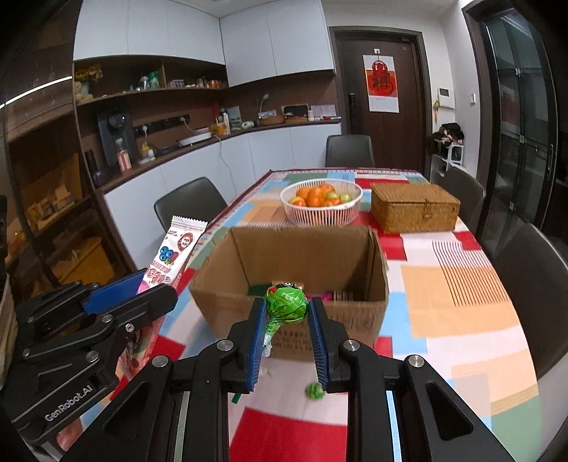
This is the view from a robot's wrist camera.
the surface at (159,106) depth value (cm): 129
closest between the surface at (387,152) and the surface at (430,109): surface at (430,109)
camera-to-surface at (366,173) distance (cm): 103
depth at the surface at (424,248) (cm): 48
depth to the surface at (311,130) (cm): 180
straight-line distance the surface at (311,130) to the surface at (159,106) (cm): 136
distance camera to the surface at (347,227) (cm): 32
